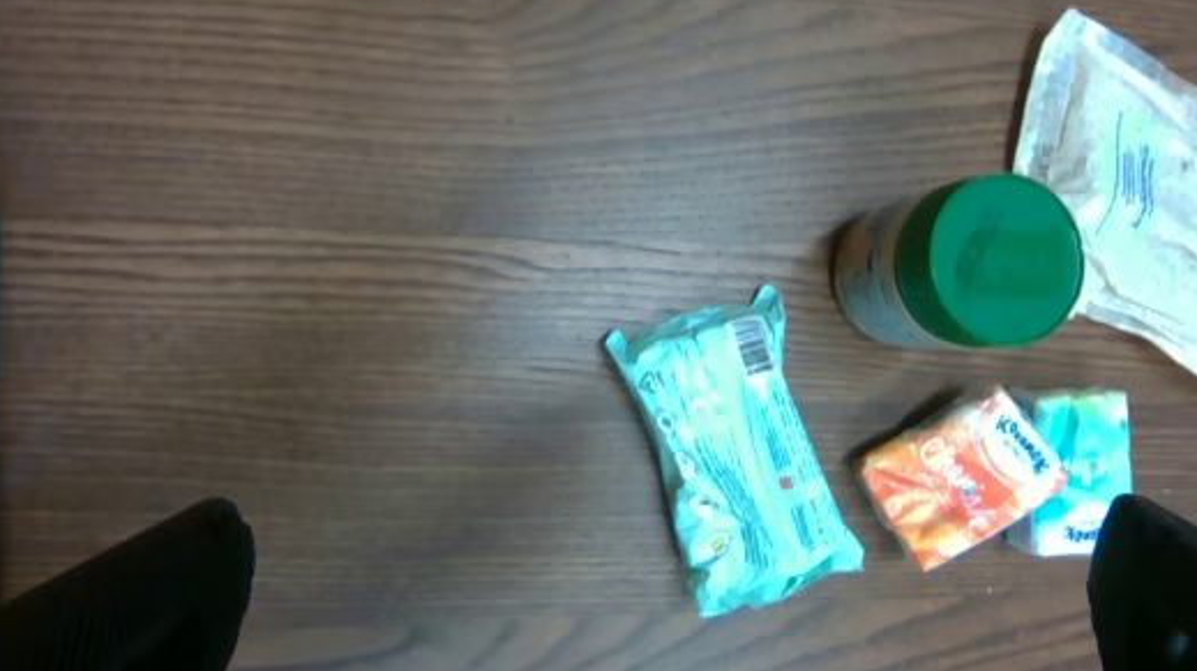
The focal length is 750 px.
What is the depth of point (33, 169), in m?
0.294
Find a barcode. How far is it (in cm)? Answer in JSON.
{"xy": [748, 330], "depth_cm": 32.2}
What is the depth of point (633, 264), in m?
0.337
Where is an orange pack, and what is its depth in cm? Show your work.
Pixel: (962, 473)
Edge pixels: (884, 520), (1036, 433)
Span in pixels = sqrt((1036 - 884)**2 + (520 - 433)**2) = 175 px
Physical span ~ 7.5 cm
Depth = focal length * physical span / span in pixels = 750 * 7.5 / 175 = 32.1 cm
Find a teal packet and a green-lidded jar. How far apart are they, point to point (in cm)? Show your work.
Teal packet: at (764, 533), depth ~ 31.1 cm
Green-lidded jar: at (958, 264), depth ~ 27.5 cm
Difference in the image plane ~ 12.9 cm
Depth difference = 31.1 - 27.5 = 3.6 cm
Straight-line distance = sqrt(difference in the image plane**2 + depth difference**2) = sqrt(12.9**2 + 3.6**2) = 13.4 cm
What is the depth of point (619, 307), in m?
0.334
